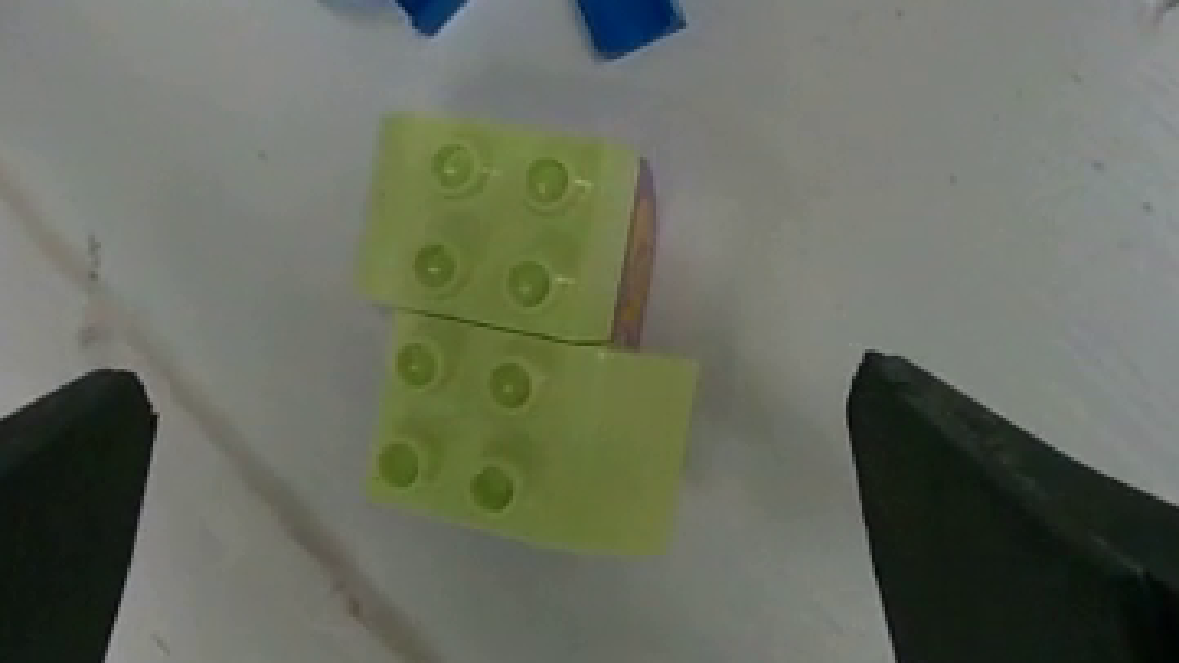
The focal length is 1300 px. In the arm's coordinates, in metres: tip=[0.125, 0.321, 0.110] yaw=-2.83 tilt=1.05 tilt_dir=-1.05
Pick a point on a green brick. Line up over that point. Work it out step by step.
Green brick: pixel (540, 442)
Where the gripper would land: (634, 396)
Error right in the image ≈ -0.015 m
Error up in the image ≈ -0.007 m
Image right, in the arm's axes = (cos(yaw), sin(yaw)) = (cos(-2.83), sin(-2.83)) = (-0.952, -0.307)
Image up, in the arm's axes = (-sin(yaw), cos(yaw)) = (0.307, -0.952)
Move = error right · image right + error up · image up = -0.015 · (-0.952, -0.307) + (-0.007) · (0.307, -0.952) = (0.012, 0.011) m
Target = tip + move = (0.125, 0.321) + (0.012, 0.011) = (0.137, 0.332) m
Distance to move = √(0.012² + 0.011²) = 0.016 m
Lined up before the move (within 0.02 m)? 0.016 < 0.02, so yes
